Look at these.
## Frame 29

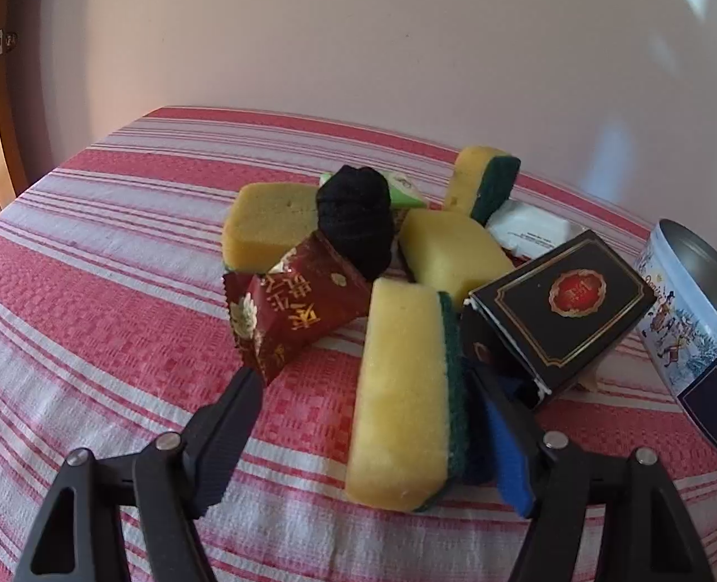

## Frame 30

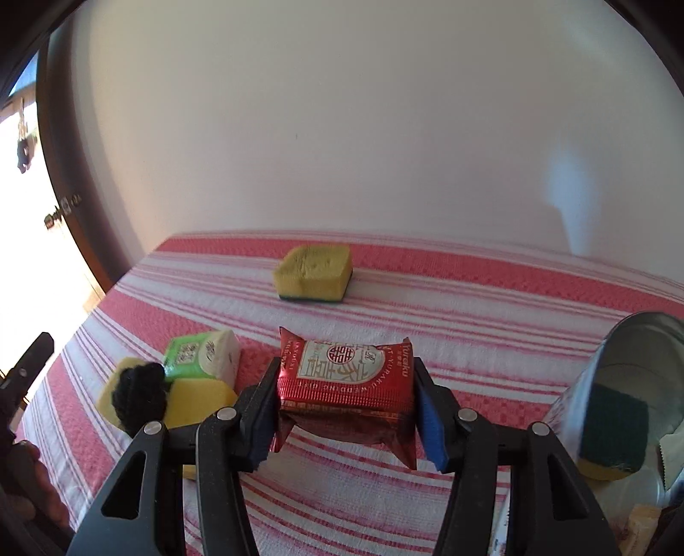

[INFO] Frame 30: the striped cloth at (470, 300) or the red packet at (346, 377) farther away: the striped cloth
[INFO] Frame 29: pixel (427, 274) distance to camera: 17 centimeters
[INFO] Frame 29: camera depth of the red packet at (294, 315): 14 centimeters
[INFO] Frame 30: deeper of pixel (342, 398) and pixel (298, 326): pixel (298, 326)
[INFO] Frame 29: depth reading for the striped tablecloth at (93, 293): 15 centimeters
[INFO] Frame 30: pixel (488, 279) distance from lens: 21 centimeters
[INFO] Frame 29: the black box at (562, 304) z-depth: 13 centimeters
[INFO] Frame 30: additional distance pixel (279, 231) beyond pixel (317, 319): 14 centimeters
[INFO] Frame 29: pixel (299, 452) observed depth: 12 centimeters
